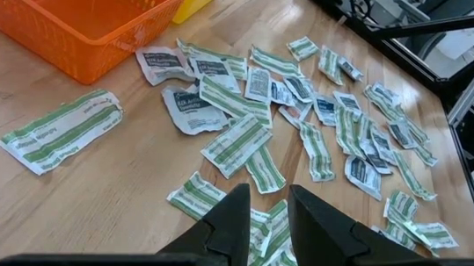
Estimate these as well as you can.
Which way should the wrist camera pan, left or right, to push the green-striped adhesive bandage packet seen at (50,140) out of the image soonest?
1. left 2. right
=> 2
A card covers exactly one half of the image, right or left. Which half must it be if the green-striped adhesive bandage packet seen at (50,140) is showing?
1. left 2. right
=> 2
